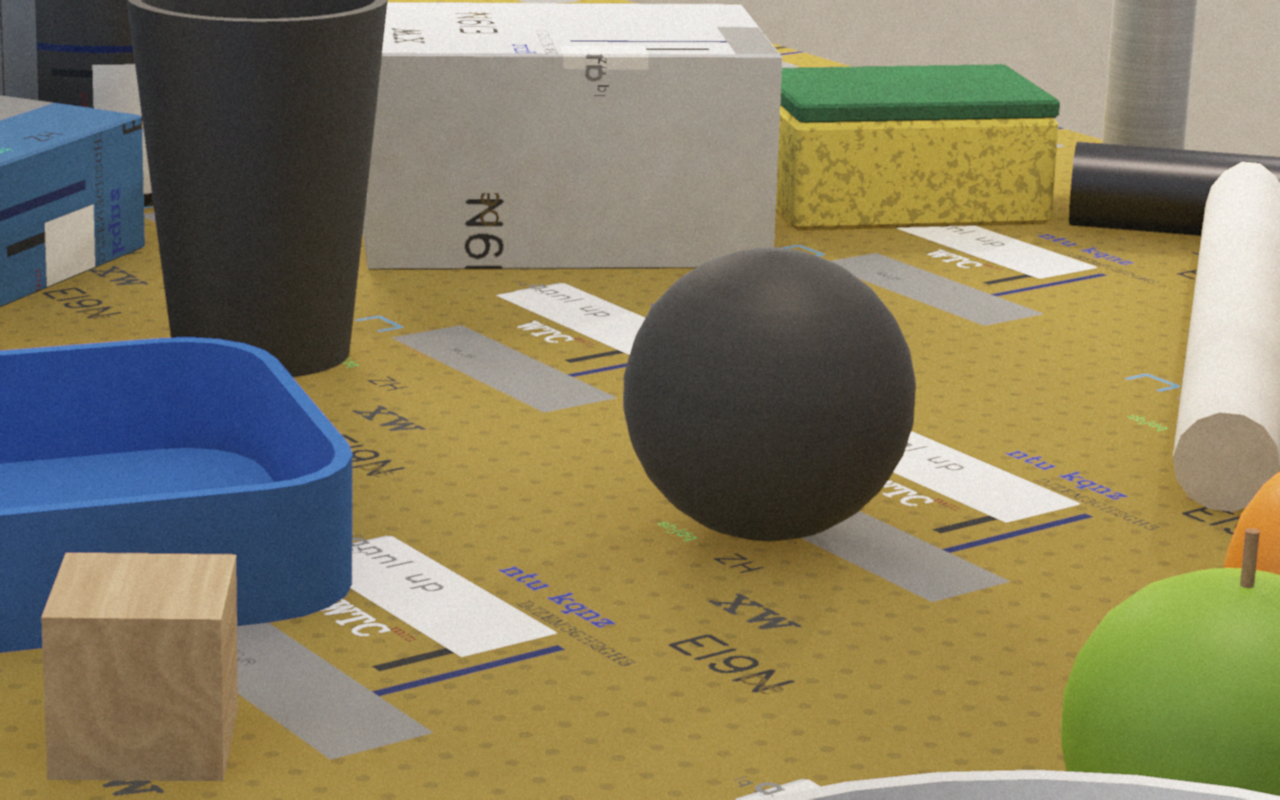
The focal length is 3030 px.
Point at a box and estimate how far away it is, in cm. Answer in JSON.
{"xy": [571, 137], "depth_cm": 89.4}
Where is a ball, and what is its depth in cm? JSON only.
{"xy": [769, 394], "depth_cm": 65.8}
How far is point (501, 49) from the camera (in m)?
0.889
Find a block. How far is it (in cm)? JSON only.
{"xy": [140, 667], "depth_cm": 56.0}
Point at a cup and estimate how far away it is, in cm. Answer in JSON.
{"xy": [260, 165], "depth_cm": 77.4}
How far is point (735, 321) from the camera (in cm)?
66.3
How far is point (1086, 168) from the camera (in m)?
0.959
